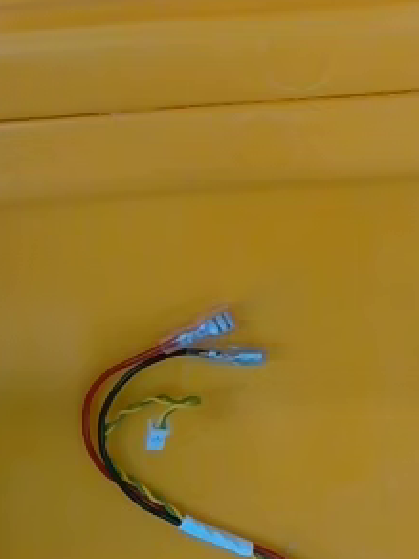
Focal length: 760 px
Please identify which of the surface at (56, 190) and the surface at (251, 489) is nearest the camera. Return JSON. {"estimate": "surface at (56, 190)"}
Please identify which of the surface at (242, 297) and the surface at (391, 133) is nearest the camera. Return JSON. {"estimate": "surface at (391, 133)"}
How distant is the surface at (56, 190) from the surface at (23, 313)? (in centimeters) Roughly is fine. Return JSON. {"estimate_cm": 9}
